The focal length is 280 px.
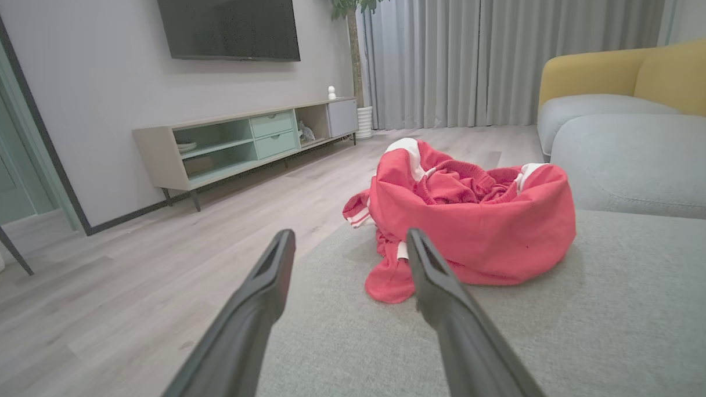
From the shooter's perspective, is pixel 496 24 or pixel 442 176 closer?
pixel 442 176

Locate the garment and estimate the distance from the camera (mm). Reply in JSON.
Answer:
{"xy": [476, 226], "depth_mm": 234}

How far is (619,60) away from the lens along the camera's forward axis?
2.101 meters

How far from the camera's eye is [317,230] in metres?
1.286

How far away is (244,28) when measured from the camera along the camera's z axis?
6.977 ft

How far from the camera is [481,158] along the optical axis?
2128 mm

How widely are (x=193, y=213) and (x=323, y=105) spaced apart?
5.036ft

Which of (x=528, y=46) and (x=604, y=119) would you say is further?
(x=528, y=46)

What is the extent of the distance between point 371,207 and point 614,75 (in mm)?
2834

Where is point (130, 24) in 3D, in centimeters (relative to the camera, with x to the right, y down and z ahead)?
(-125.1, -98.2, 157.1)

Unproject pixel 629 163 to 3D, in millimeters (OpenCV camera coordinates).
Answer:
(625, -80, 628)

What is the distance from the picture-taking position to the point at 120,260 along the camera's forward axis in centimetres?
120.8

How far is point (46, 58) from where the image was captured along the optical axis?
128.2 cm

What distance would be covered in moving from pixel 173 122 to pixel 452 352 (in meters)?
2.198

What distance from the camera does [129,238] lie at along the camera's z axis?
4.634 feet

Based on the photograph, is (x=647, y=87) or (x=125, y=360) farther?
(x=647, y=87)

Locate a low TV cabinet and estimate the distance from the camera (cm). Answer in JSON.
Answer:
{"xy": [251, 139], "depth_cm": 197.2}

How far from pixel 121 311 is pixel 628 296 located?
1224 millimetres

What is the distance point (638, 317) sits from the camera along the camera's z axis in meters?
0.209
